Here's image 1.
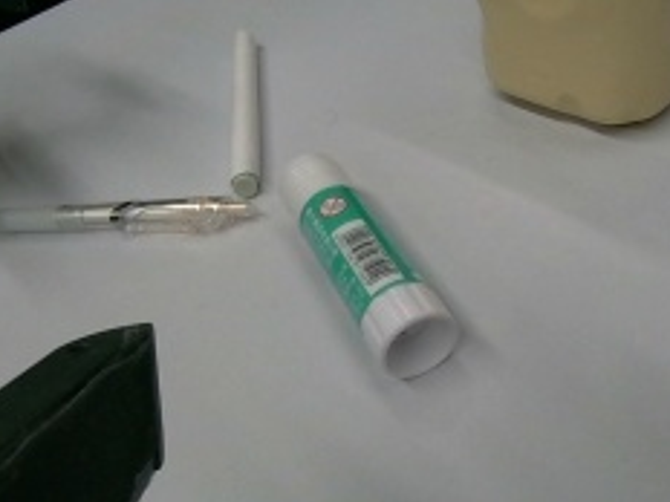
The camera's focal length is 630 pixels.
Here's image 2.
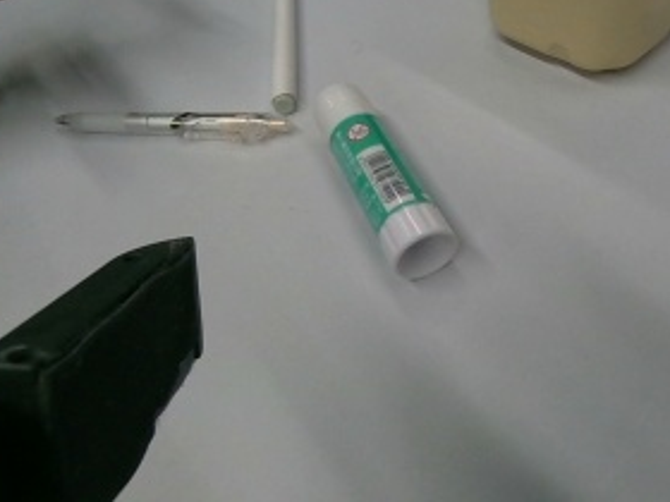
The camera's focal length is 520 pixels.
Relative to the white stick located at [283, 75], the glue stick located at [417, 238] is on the right in the image.
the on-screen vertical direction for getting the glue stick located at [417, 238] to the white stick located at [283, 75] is up
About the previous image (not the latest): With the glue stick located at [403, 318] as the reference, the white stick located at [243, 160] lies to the left in the picture.
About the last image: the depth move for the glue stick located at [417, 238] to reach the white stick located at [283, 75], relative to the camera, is farther
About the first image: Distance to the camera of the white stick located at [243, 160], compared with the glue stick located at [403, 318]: farther.
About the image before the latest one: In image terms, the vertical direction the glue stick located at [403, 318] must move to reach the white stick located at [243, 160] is up.
